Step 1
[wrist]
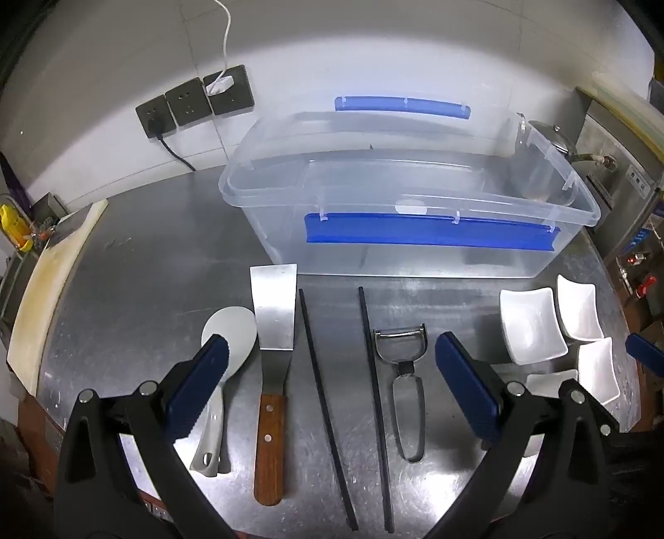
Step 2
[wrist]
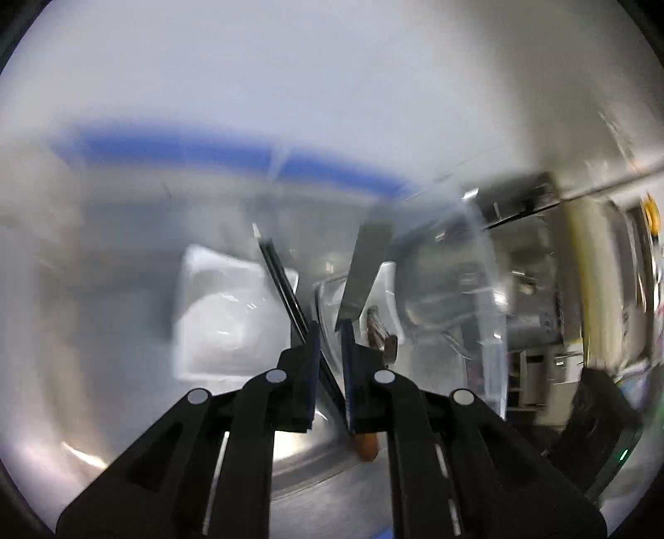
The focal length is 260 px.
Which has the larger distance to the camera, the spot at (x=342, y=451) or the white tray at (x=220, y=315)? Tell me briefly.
The spot at (x=342, y=451), it's more distant.
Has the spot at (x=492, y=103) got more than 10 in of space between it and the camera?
nope
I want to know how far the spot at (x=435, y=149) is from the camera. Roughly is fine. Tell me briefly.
Roughly 8 in.
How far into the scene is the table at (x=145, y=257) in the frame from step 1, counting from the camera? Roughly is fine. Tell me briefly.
Its depth is about 15 in.
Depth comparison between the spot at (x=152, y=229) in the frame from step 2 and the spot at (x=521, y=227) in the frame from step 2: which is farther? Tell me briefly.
The spot at (x=521, y=227) in the frame from step 2 is more distant.
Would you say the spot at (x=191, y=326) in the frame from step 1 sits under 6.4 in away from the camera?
nope
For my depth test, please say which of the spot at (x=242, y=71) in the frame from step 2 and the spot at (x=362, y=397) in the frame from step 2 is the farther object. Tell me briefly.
The spot at (x=242, y=71) in the frame from step 2 is further away.
